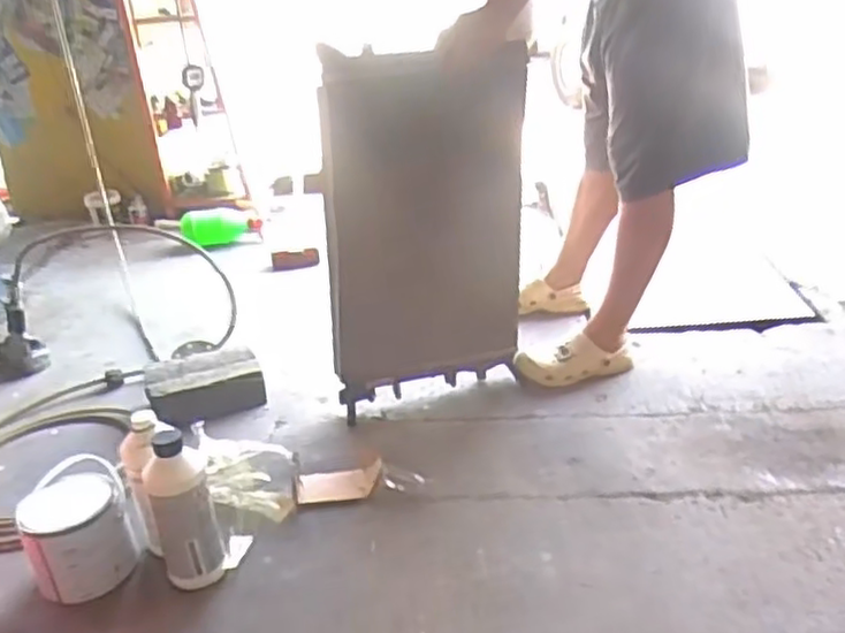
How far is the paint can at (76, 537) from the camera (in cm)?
119.2
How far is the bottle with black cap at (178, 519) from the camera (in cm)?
114.9
